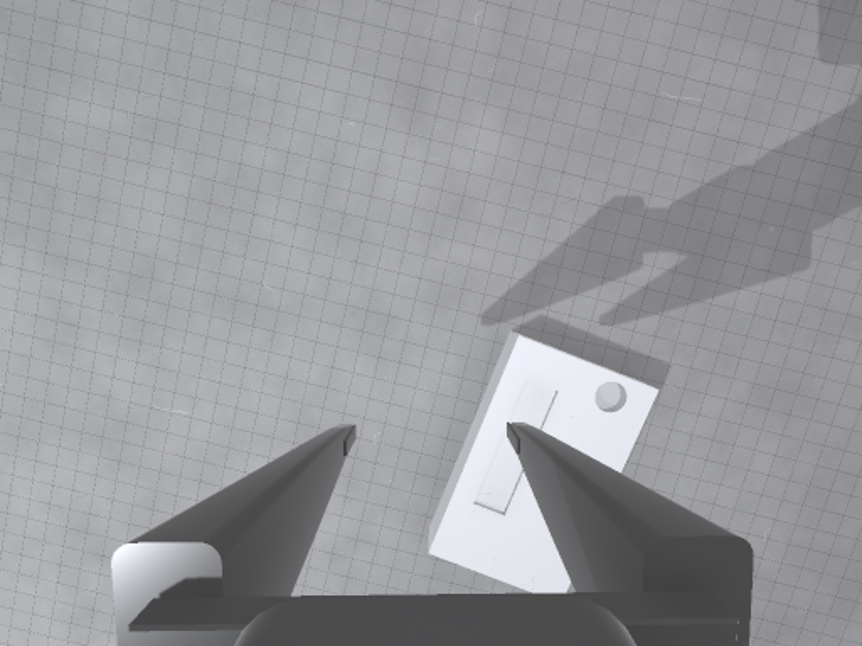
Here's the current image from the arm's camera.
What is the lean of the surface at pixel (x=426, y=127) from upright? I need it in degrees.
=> 90
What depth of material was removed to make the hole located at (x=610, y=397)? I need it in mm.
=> 8
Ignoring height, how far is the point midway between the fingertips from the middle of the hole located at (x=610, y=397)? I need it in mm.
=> 111
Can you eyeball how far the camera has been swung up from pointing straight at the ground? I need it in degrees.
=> 5
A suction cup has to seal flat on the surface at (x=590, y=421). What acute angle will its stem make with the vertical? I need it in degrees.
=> 0
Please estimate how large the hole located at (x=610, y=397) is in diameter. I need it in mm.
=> 20
